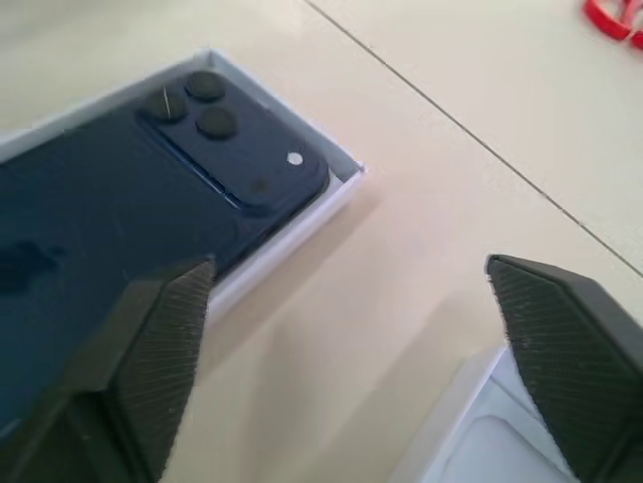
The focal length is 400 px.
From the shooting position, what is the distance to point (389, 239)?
7.13 inches

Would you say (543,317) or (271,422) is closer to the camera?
(543,317)

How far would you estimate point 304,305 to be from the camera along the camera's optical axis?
158 mm

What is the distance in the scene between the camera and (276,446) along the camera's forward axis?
13.2 cm

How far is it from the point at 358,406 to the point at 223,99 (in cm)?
13.5

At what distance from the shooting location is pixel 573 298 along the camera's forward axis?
0.231 ft

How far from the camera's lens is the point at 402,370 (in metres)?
0.156

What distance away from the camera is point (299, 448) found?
0.439 ft

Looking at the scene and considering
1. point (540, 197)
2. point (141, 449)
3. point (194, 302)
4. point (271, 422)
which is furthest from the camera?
point (540, 197)

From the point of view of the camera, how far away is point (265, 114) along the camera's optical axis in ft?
0.554

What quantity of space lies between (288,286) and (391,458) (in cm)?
7.3

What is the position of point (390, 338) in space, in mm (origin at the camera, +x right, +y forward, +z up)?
(30, 160, -40)

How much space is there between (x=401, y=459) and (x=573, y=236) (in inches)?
5.87

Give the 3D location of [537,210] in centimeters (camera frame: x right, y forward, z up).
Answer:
(11.8, 21.1, 1.6)

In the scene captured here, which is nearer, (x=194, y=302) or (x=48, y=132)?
(x=194, y=302)

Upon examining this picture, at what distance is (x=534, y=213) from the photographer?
8.26 inches

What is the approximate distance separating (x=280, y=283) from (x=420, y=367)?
0.065 metres

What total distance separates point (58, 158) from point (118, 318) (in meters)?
0.101

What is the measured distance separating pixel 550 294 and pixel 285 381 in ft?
0.316

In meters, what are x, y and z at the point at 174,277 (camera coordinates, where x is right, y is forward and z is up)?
(-0.028, 0.078, -0.007)

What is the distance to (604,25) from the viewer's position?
0.328 m

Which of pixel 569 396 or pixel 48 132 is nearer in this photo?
pixel 569 396

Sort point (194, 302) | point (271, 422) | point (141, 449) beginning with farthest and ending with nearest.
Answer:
point (271, 422) → point (194, 302) → point (141, 449)
